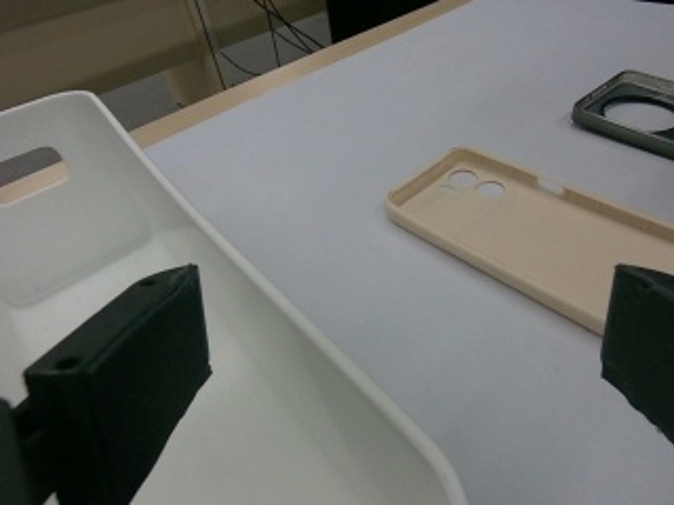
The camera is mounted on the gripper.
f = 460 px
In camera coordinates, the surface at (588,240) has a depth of 23.2 cm.
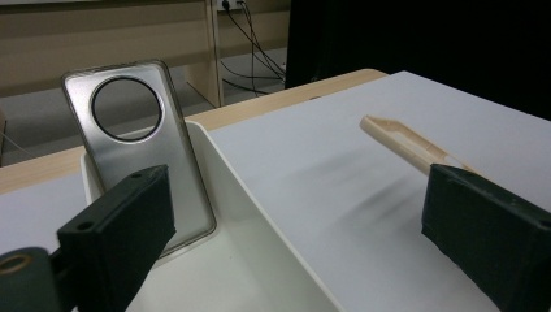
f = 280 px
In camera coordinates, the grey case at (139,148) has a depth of 23.4 cm.
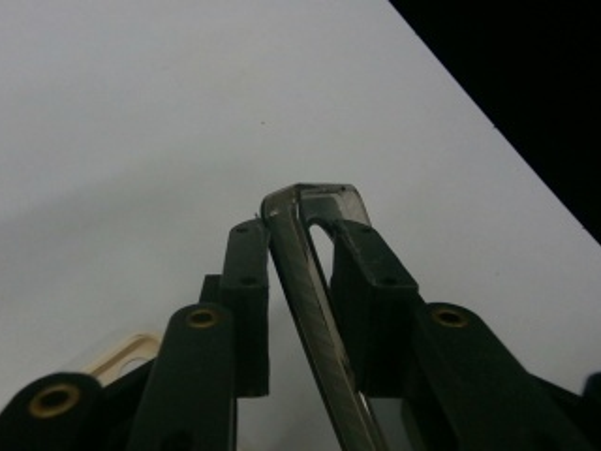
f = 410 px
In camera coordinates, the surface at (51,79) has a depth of 22.7 cm.
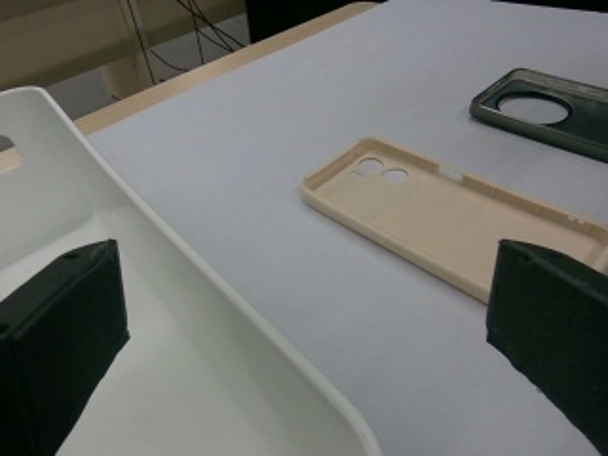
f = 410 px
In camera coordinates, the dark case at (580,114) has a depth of 32.6 cm.
